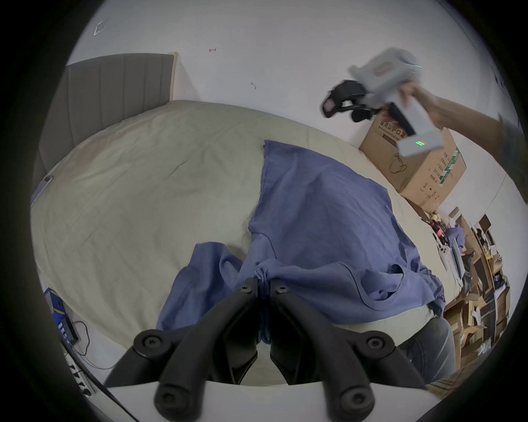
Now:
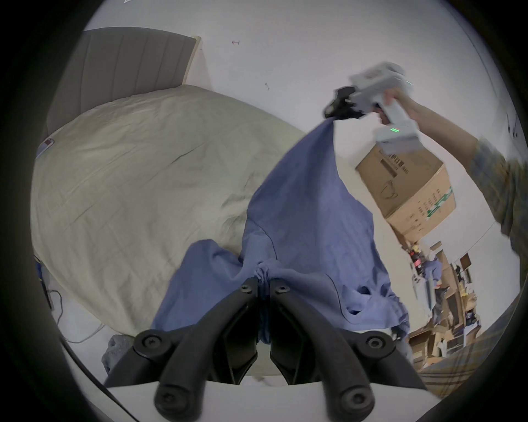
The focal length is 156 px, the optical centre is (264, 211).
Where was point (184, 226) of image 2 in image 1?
[190, 232]
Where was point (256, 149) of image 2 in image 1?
[254, 146]
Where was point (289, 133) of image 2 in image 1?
[284, 125]
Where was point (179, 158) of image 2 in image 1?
[177, 168]
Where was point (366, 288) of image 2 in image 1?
[397, 265]
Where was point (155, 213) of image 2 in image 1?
[160, 224]
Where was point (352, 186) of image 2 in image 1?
[359, 166]
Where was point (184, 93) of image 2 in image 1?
[173, 108]
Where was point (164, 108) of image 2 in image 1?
[155, 125]
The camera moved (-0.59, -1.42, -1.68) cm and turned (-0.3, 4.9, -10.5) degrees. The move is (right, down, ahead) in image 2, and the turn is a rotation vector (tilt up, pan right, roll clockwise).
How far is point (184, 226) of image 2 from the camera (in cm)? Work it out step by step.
In image 1: (190, 232)
Lens distortion: too large to triangulate
Estimated depth ≈ 21.2 cm
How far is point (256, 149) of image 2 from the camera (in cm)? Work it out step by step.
In image 1: (254, 146)
Lens distortion: small
Without the rotation = (254, 146) rotated by (0.3, -4.9, 10.5) degrees = (253, 143)
Parallax in y = 143 − 149 = -6 px, too small to triangulate
Estimated depth ≈ 46.3 cm
